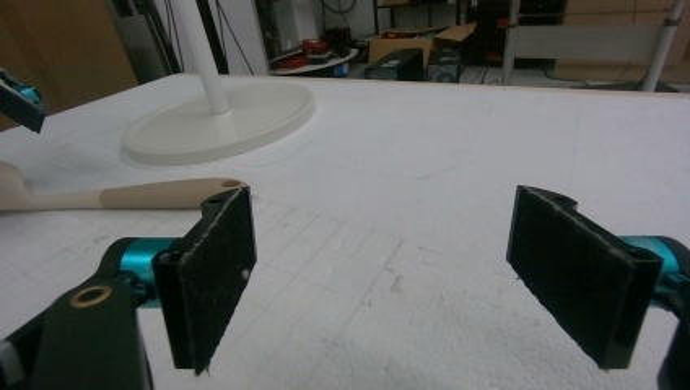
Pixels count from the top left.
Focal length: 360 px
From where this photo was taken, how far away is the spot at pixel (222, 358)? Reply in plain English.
The depth of the spot at pixel (222, 358) is 148 millimetres.
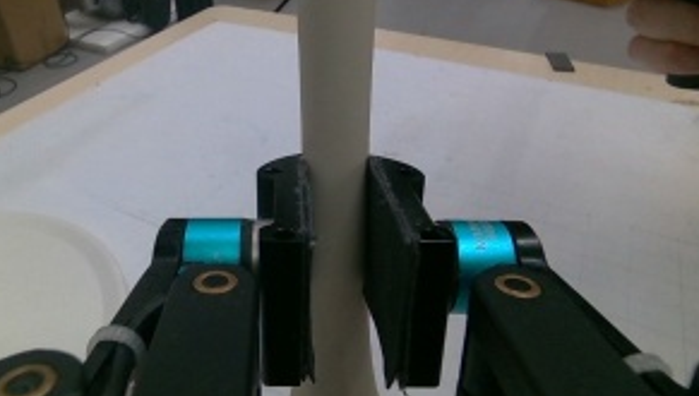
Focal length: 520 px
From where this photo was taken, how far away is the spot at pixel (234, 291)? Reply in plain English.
The depth of the spot at pixel (234, 291) is 67 millimetres.
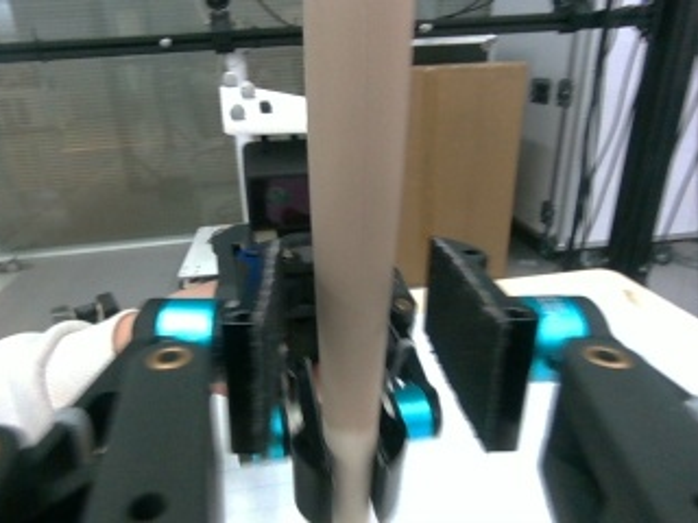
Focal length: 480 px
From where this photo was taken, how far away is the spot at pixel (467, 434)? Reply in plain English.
The depth of the spot at pixel (467, 434) is 403 millimetres.
